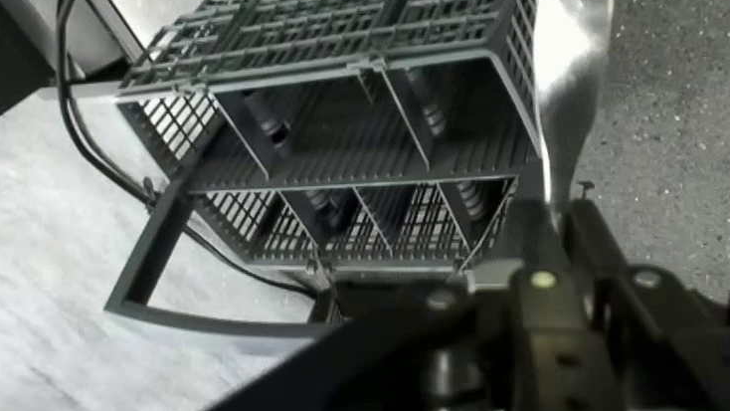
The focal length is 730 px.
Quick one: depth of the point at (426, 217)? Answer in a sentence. The point at (426, 217) sits 0.435 m from the camera.
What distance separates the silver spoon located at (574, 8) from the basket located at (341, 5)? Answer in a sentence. The distance of the silver spoon located at (574, 8) from the basket located at (341, 5) is about 0.227 m.
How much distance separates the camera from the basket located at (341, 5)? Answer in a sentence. The distance between the camera and the basket located at (341, 5) comes out to 0.372 m.
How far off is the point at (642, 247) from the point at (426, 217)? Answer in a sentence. The estimated distance from the point at (642, 247) to the point at (426, 217) is 0.193 m.
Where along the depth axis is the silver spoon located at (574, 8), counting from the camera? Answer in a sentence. Measured from the camera, the silver spoon located at (574, 8) is 0.161 m away.
